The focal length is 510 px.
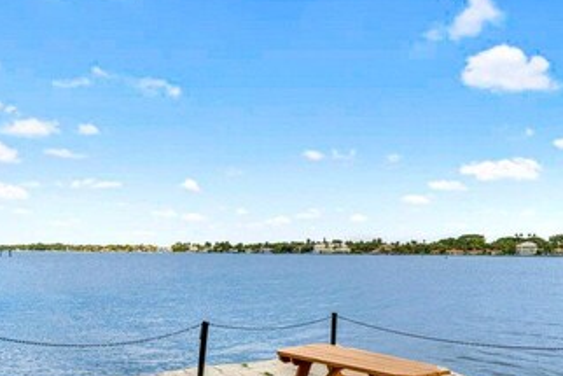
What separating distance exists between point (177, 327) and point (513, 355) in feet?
61.2

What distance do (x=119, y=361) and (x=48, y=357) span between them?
3.11 metres

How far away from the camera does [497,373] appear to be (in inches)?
734

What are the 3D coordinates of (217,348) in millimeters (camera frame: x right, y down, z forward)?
(-2770, 7266, 22414)

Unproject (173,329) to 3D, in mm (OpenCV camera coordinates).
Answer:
(-6043, 8265, 29163)

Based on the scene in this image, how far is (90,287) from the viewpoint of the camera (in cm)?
5886

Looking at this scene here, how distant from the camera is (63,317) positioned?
114 feet

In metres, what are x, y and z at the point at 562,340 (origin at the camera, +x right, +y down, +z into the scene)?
(15.17, 8.29, 25.69)

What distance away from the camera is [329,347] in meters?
6.48

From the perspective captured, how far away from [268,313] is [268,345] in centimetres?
1401

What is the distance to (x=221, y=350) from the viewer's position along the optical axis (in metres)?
21.9

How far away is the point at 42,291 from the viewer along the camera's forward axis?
55014 millimetres

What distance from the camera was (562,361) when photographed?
68.3ft

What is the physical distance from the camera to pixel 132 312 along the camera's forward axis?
3744 cm

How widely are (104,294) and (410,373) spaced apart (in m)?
49.8

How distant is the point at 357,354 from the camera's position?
19.8 ft
